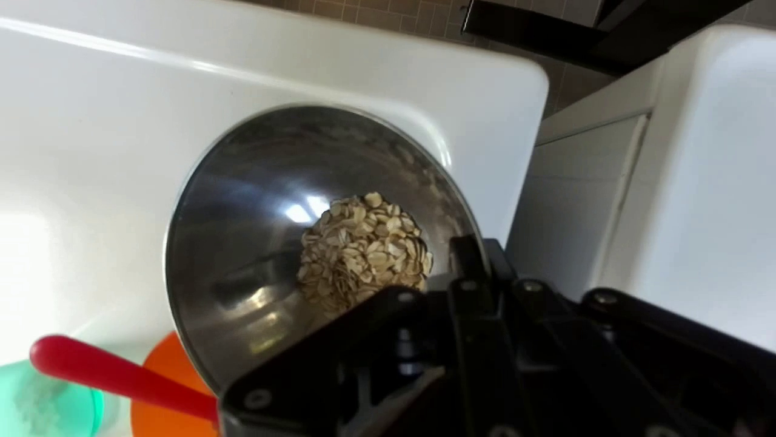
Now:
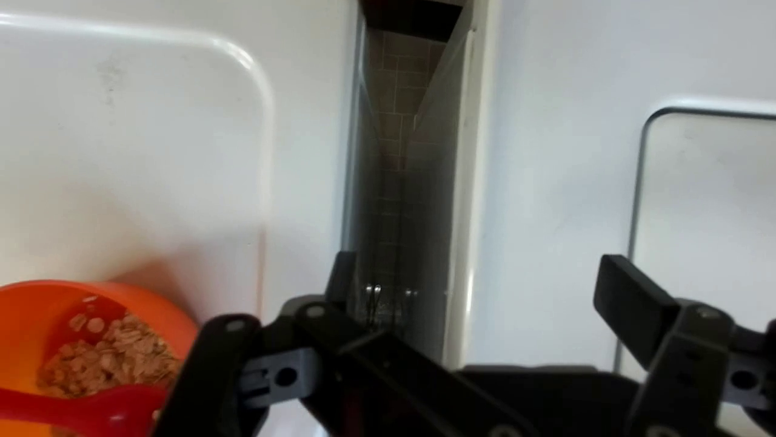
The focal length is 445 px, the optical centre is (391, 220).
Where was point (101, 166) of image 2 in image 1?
hidden
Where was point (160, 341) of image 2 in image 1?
hidden
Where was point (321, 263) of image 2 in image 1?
hidden
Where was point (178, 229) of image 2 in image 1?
hidden
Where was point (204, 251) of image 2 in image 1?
hidden
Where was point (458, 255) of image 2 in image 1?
hidden
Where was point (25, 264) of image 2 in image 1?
hidden
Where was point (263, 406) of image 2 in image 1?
on the gripper
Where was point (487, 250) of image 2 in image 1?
hidden
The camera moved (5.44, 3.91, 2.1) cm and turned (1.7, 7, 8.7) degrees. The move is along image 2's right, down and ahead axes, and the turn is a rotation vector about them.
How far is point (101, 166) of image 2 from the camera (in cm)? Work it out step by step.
Same point in image 1: hidden, so can't triangulate
Depth ≈ 22.0 cm
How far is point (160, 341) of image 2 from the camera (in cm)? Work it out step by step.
Same point in image 1: hidden, so can't triangulate
Depth ≈ 21.7 cm
